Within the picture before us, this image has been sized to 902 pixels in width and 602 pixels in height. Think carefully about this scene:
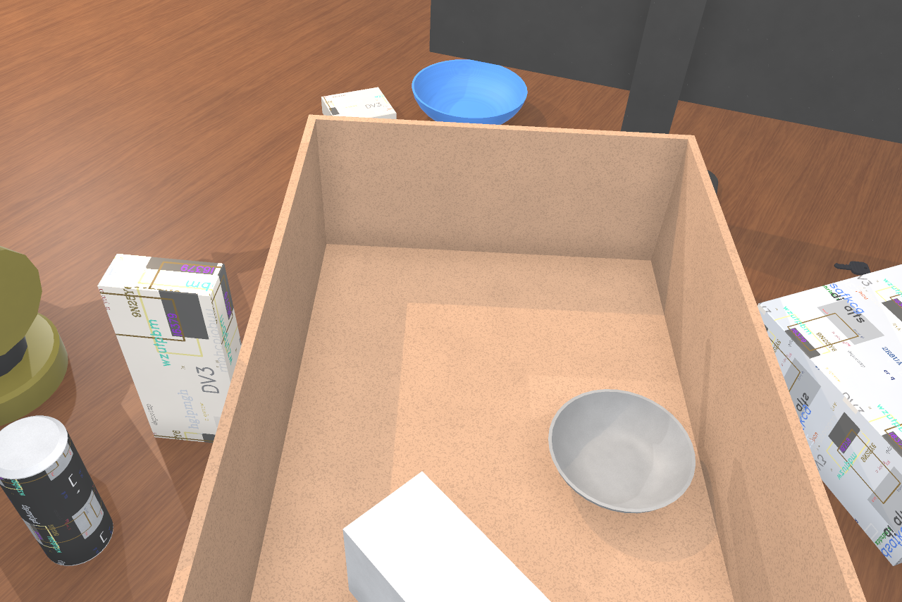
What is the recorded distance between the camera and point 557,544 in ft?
2.121

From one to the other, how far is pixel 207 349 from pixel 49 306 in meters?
0.310

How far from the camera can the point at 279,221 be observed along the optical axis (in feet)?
2.195

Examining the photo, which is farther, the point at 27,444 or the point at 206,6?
the point at 206,6

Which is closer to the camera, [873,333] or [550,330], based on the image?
[873,333]

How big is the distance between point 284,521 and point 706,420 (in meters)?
0.384

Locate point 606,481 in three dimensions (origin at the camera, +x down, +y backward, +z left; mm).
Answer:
(161, -688, -139)

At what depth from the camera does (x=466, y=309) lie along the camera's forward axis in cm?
83.9

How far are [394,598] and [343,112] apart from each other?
72.5cm

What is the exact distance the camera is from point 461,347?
2.624ft

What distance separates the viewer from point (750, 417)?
1.981 feet

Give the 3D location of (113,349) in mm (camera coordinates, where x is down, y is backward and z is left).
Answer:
(49, -779, 341)

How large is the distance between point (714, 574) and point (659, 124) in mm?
505

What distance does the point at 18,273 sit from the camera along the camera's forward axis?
662mm

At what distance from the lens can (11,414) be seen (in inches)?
27.60

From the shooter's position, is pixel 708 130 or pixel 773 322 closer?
pixel 773 322

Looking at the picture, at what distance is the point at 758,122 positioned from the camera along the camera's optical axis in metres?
1.155
